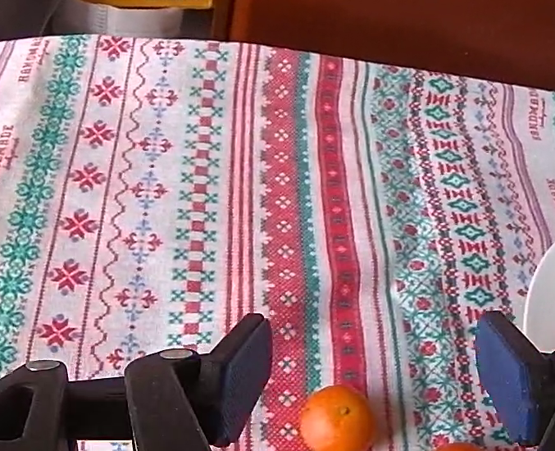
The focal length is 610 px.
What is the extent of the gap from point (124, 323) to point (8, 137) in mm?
120

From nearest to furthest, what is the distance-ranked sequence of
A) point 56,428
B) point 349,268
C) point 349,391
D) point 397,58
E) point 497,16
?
point 56,428 → point 349,391 → point 349,268 → point 497,16 → point 397,58

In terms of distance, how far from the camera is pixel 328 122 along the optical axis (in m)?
0.338

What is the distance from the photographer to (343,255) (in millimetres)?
288

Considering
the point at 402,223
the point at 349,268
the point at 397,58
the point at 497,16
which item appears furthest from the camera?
the point at 397,58

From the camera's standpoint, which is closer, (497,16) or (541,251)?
(541,251)

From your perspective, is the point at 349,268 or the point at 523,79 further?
the point at 523,79

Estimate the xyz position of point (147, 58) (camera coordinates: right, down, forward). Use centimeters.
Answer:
(-7.5, -9.1, 33.0)

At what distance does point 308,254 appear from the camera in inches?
11.33

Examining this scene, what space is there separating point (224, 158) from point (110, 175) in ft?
0.195

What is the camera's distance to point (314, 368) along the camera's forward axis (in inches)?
9.98

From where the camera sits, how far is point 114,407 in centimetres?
9.5

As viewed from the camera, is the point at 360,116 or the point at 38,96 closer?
the point at 38,96

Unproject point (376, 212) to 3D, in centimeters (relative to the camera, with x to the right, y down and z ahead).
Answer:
(5.0, -0.6, 30.7)

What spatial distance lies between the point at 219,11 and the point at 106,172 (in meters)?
0.134

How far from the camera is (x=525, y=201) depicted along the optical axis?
0.326 m

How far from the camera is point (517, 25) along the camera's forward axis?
34.6 centimetres

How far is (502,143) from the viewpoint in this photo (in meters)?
0.349

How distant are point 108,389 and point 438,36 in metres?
0.324

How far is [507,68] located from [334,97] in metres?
0.125

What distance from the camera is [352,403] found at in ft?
0.730

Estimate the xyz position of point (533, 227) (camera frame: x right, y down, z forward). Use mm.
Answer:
(139, 2, 315)

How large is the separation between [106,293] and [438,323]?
0.149 meters
